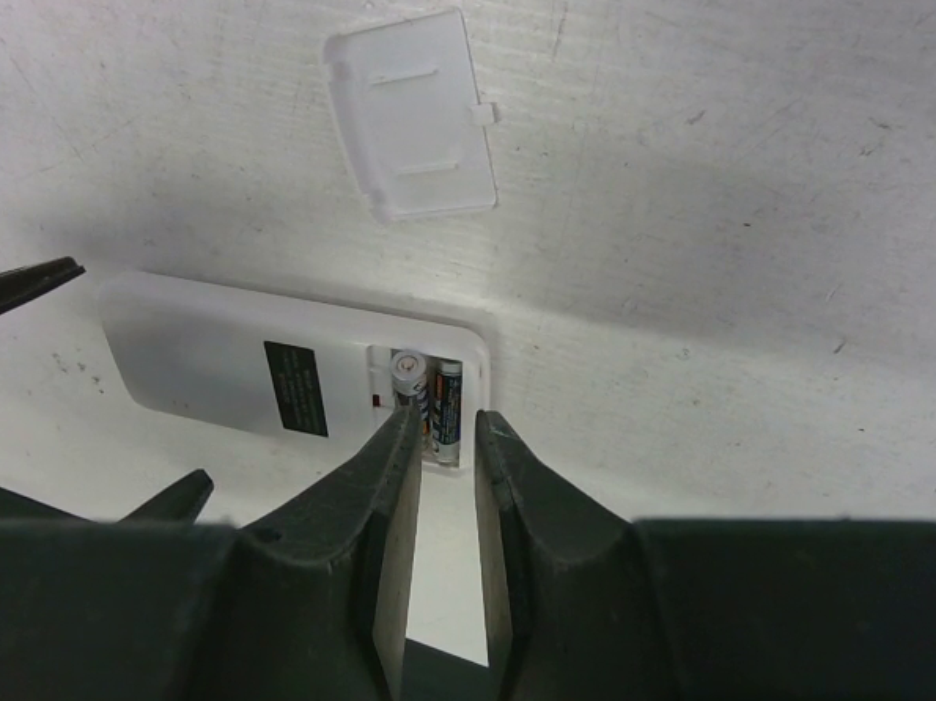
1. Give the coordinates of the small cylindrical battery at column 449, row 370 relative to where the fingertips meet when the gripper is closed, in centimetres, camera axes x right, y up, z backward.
(0.0, 1.1, -3.5)
